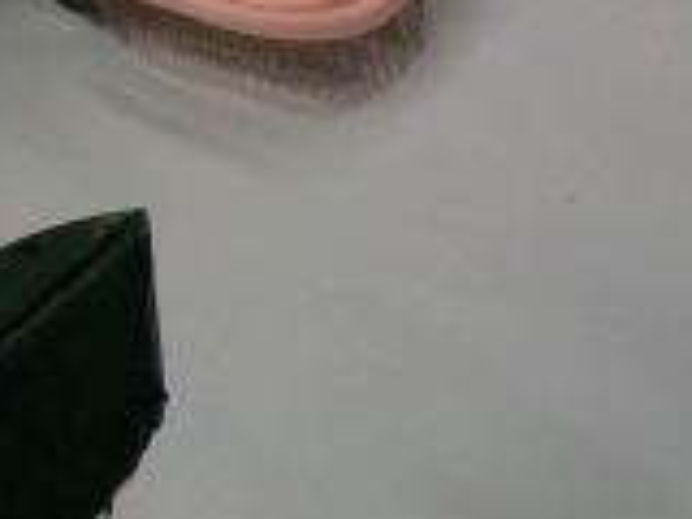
Measured from the camera, the spot at pixel (92, 144) sits behind the spot at pixel (460, 438) by 4.6 inches.
Along the camera's viewing axis, the spot at pixel (339, 408) is 8.2 inches out.
Out of the spot at pixel (417, 361) and the spot at pixel (607, 54), the one further from the camera is the spot at pixel (607, 54).
From the spot at pixel (235, 309) to the spot at pixel (417, 361) it is 2.1 inches.
